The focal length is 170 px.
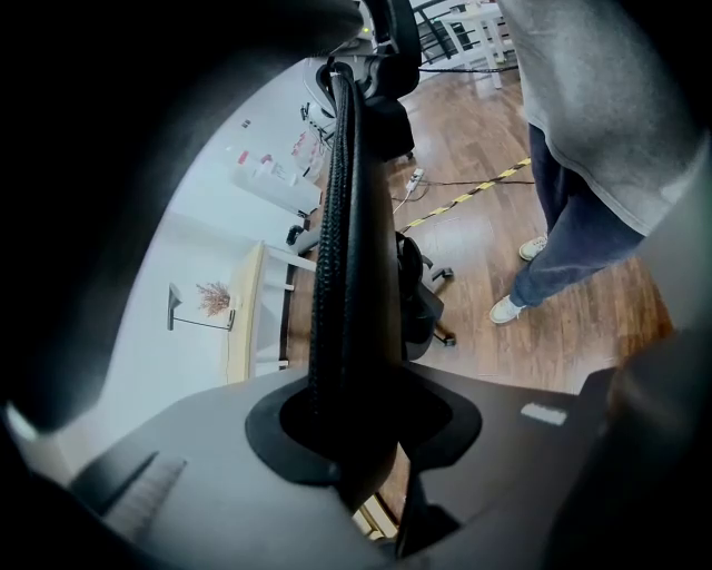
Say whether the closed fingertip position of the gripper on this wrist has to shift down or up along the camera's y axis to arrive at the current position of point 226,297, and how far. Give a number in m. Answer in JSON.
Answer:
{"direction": "down", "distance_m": 0.046}

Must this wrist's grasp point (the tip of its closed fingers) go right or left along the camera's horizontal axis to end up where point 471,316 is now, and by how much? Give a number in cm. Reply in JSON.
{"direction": "right", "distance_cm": 55.9}

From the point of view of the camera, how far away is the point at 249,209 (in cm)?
149.5

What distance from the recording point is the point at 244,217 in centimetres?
144.4

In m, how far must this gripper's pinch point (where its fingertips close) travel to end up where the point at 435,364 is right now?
0.900

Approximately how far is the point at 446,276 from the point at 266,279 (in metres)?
1.742

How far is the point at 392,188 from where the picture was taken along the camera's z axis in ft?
4.252

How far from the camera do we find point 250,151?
1397 millimetres

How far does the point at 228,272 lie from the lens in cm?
145.3

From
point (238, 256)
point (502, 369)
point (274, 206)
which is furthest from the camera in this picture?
point (274, 206)

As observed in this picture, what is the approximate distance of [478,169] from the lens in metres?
0.844

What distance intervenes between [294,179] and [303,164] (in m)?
0.728

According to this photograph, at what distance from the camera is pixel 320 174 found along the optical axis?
91.87 inches

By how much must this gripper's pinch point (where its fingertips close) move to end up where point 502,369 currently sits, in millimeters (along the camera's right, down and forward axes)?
(662, 363, 480)

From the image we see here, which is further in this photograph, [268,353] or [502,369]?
[268,353]

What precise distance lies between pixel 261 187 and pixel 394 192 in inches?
58.89

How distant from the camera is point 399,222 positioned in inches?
46.26

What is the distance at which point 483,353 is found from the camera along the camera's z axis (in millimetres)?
667

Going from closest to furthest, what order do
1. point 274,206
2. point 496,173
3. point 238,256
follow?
point 496,173, point 238,256, point 274,206

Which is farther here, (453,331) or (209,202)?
(209,202)

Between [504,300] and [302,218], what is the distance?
7.130ft

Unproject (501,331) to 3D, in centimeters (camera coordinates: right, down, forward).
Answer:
(67.3, 24.2, 63.8)

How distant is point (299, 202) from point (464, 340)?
2.188 m

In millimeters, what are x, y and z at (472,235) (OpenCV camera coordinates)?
(634, -251, 822)

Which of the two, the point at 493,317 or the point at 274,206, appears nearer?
the point at 493,317

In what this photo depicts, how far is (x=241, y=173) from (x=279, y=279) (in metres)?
1.300

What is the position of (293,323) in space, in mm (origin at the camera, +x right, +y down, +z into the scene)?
(-749, 492, 1810)
